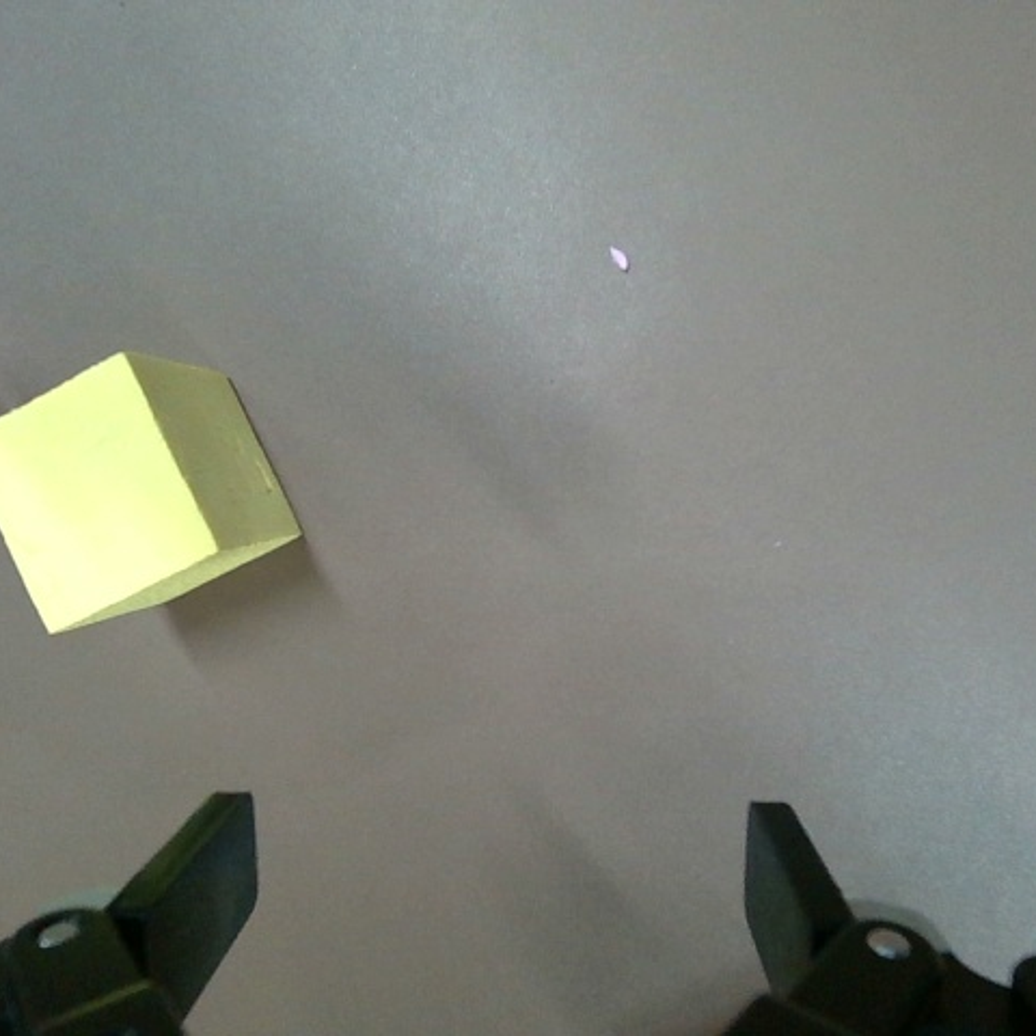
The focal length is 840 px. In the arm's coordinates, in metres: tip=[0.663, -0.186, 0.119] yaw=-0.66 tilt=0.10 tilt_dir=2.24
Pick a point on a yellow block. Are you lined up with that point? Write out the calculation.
Yellow block: pixel (126, 486)
Going straight down, the gripper lands at: (559, 683)
Offset right in the picture: about -0.117 m
Offset up in the picture: about 0.071 m
Picture right, in the arm's axes = (cos(yaw), sin(yaw)) = (cos(-0.66), sin(-0.66)) = (0.790, -0.613)
Picture up, in the arm's axes = (-sin(yaw), cos(yaw)) = (0.613, 0.790)
Move = offset right * picture right + offset up * picture up = -0.117 * (0.790, -0.613) + 0.071 * (0.613, 0.790) = (-0.049, 0.128) m
Goal = tip + move = (0.663, -0.186) + (-0.049, 0.128) = (0.614, -0.058) m
Length of the move = sqrt((-0.049)^2 + 0.128^2) = 0.137 m
Lined up (within 0.02 m)? 0.137 >= 0.02, so no
